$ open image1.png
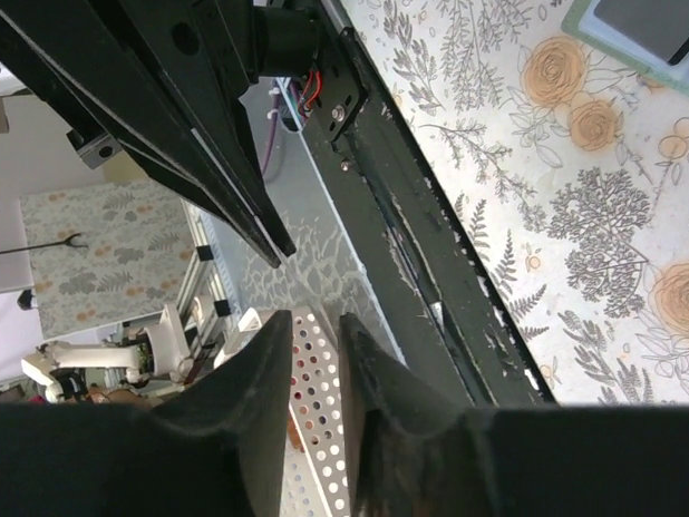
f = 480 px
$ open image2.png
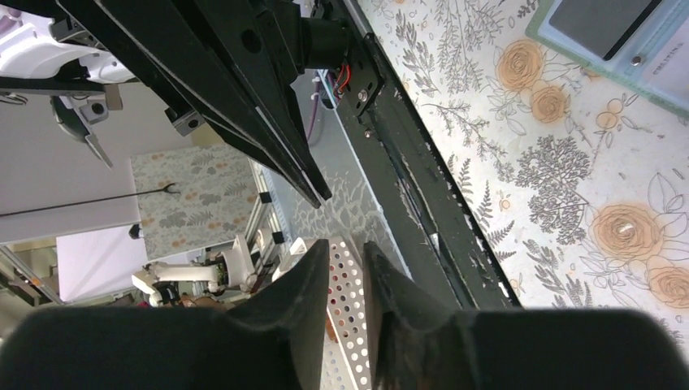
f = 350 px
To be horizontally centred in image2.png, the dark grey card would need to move left.
